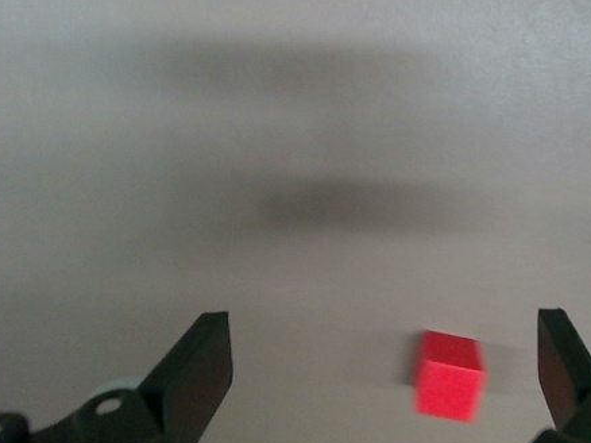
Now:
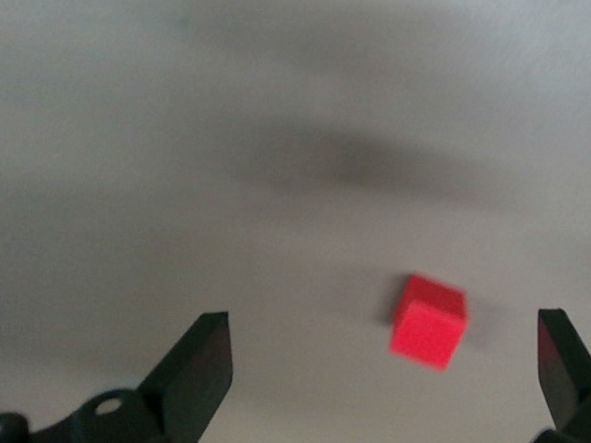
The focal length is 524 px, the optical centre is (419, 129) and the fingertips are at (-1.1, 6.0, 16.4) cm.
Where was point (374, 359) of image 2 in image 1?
[401, 422]
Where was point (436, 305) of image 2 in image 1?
[452, 357]
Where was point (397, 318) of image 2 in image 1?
[416, 376]
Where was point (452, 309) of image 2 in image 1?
[468, 358]
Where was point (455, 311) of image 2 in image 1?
[471, 359]
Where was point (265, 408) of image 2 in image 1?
out of view
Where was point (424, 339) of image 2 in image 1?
[445, 393]
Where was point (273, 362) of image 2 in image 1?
[303, 441]
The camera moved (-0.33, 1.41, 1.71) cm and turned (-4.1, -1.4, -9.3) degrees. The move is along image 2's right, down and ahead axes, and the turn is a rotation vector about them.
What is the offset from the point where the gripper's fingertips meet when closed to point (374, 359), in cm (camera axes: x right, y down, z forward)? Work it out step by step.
Match in image 1: (401, 422)
Lens distortion: small
Without the rotation = (401, 422) rotated by (4.1, 1.4, 9.3) degrees = (372, 369)
Disparity in y = 369 - 359 = 10 px
Pixels from centre = 369 - 129 = 240 px
Depth = (focal length * move down - pixels from centre * move ahead) / disparity = (524 * 1.41 - 240 * 1.71) / 10 = (738.84 - 410.4) / 10 = 328.44 / 10 = 32.8 cm
Right of the camera: about -2.8 cm
Down from the camera: about 14.6 cm
Offset = (right, down, depth) - fingertips = (-2.8, 14.6, 32.8) - (-1.1, 6.0, 16.4) = (-1.7, 8.6, 16.4) cm
If I closed now, would that point be between the fingertips? no
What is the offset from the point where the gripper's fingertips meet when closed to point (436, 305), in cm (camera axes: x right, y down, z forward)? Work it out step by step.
Match in image 1: (452, 357)
Lens distortion: small, but there's too little parallax to triangulate reliably
Estimated depth: about 29.2 cm
Right of the camera = (x - centre x) * depth / focal length = (436 - 419) * 29.2 / 524 = 0.9 cm
Down from the camera = (y - centre y) * depth / focal length = (305 - 129) * 29.2 / 524 = 9.8 cm
Offset = (right, down, depth) - fingertips = (0.9, 9.8, 29.2) - (-1.1, 6.0, 16.4) = (2.0, 3.8, 12.8) cm
If I closed now, would that point be between the fingertips? no
